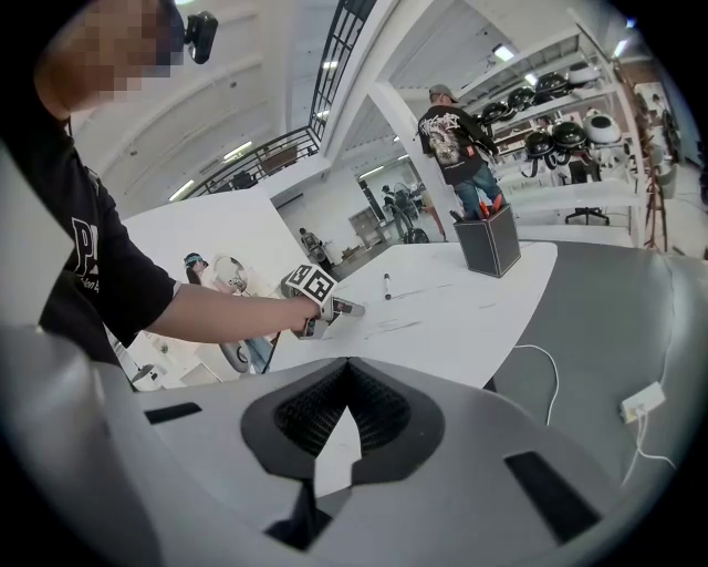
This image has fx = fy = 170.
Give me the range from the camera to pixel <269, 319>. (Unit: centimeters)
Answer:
31.1 cm
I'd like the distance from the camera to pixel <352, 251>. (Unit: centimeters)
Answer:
478.0 cm
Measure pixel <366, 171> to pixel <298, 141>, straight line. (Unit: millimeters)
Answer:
2128 mm
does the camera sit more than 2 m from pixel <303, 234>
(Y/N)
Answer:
Y
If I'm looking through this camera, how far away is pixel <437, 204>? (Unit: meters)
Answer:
1.985 m
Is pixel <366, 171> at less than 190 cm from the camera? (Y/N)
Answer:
N
